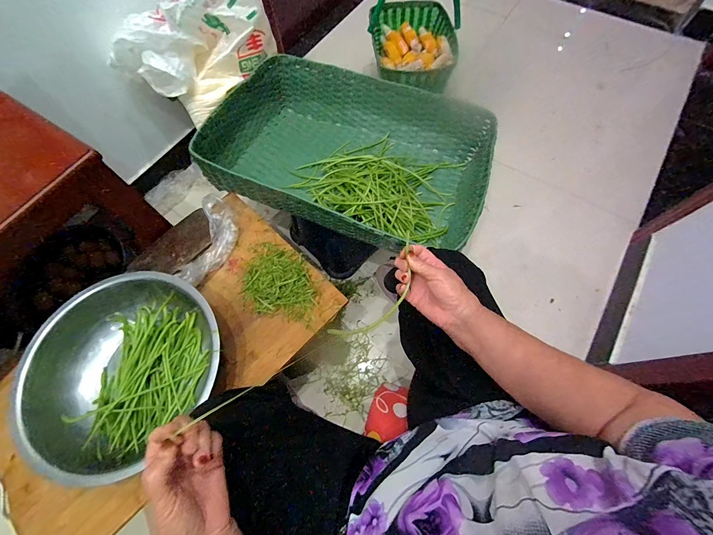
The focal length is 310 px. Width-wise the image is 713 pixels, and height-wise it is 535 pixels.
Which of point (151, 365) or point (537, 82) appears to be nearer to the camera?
point (151, 365)

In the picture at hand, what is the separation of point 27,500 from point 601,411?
0.853m

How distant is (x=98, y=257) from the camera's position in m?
0.819

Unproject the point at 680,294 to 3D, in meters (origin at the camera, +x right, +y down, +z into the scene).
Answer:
(0.671, 0.056, 0.644)

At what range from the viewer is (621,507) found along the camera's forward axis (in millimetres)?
212

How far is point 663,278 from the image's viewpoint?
2.358 feet

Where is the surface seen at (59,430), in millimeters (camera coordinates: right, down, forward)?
(-500, 275, 523)

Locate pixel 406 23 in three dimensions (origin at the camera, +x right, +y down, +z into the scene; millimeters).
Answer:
(176, -867, 1106)

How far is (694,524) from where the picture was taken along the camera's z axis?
7.28 inches

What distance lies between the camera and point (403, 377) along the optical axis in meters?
0.846

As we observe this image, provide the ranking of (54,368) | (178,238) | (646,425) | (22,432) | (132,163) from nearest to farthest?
(646,425) < (22,432) < (54,368) < (178,238) < (132,163)

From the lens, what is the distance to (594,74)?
1.238m

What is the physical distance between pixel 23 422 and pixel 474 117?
107.9 centimetres

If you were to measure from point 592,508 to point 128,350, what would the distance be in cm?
73.2

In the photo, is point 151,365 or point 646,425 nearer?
point 646,425

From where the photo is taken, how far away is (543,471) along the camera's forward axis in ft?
0.845

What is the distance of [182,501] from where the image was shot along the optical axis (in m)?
0.270

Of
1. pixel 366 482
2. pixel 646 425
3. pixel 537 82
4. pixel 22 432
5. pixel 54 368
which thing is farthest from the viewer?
pixel 537 82

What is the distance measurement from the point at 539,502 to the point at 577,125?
149.0cm

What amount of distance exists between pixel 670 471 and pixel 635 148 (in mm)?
1296

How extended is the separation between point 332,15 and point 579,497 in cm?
184.4

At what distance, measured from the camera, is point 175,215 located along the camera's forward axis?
107.2cm

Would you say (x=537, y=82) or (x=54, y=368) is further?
(x=537, y=82)
